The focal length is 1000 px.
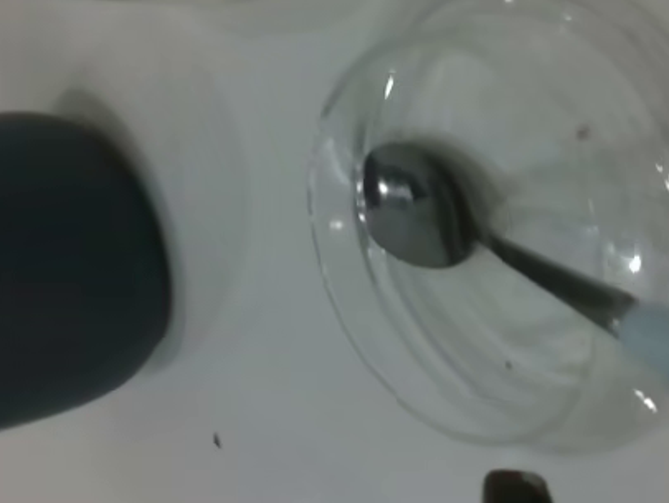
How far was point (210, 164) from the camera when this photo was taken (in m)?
0.27

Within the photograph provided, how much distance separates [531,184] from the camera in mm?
186

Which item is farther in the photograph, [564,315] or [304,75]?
[304,75]

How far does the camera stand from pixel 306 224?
0.25m

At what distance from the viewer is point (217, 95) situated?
0.26 m

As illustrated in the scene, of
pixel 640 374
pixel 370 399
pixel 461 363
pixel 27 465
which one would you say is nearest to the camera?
pixel 640 374

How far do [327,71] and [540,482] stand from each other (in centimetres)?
10.0

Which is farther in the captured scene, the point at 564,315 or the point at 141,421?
the point at 141,421

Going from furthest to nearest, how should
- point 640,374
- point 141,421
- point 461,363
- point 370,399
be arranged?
point 141,421 → point 370,399 → point 461,363 → point 640,374

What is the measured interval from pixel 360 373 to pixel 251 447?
2.62 inches

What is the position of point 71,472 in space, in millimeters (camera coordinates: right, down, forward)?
(-108, 91, 422)

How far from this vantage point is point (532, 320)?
0.639 ft

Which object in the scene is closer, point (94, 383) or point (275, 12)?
point (275, 12)

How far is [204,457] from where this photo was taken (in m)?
0.32

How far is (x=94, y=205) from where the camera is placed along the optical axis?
0.29 m

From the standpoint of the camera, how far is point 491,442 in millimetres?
213

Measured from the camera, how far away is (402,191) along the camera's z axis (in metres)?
0.21

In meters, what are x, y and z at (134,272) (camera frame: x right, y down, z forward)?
(-0.058, 0.006, 0.297)

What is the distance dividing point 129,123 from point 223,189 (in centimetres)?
4.8

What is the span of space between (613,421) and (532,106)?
0.06 meters

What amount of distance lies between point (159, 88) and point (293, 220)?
6.3 centimetres

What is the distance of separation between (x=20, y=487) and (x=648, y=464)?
36.8 centimetres

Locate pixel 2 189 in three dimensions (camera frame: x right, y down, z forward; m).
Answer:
(-0.090, -0.017, 0.280)
